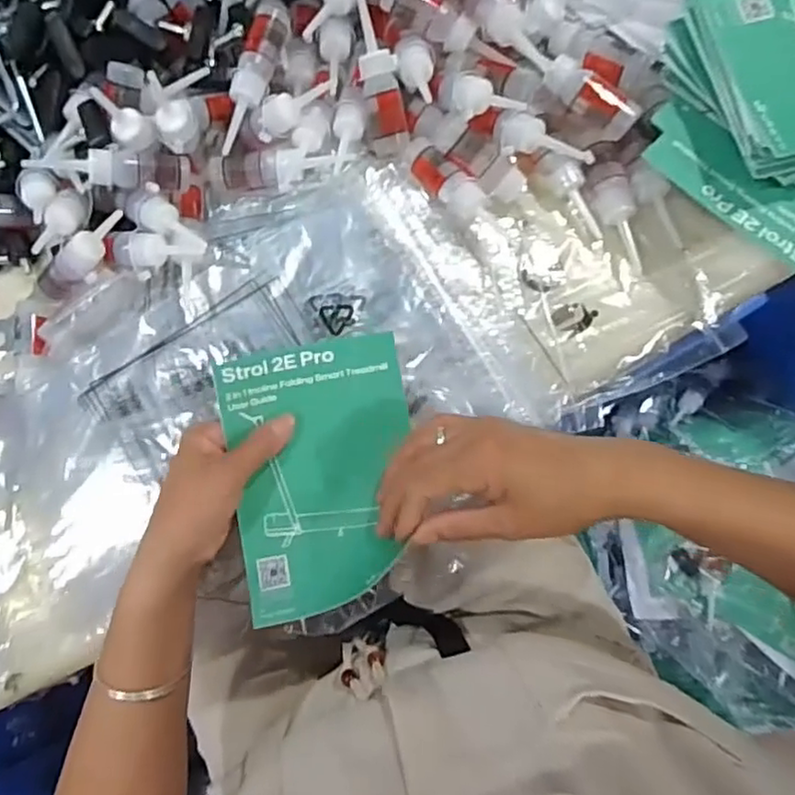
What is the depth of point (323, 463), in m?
0.406
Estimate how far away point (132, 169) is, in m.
0.455
